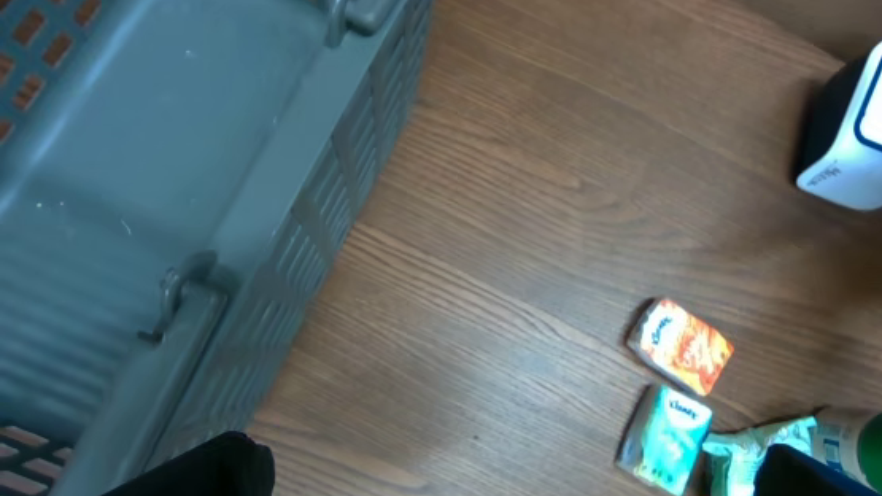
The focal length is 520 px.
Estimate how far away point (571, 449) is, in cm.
42.3
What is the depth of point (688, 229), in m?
0.471
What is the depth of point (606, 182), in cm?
46.5
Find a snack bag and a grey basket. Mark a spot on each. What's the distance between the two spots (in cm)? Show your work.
Snack bag: at (679, 345), depth ≈ 42.2 cm
Grey basket: at (207, 108), depth ≈ 39.4 cm
Difference across the image ≈ 41.5 cm
Depth difference = 42.2 - 39.4 = 2.8 cm
Total distance = sqrt(difference across the image^2 + depth difference^2) = sqrt(41.5^2 + 2.8^2) = 41.6 cm
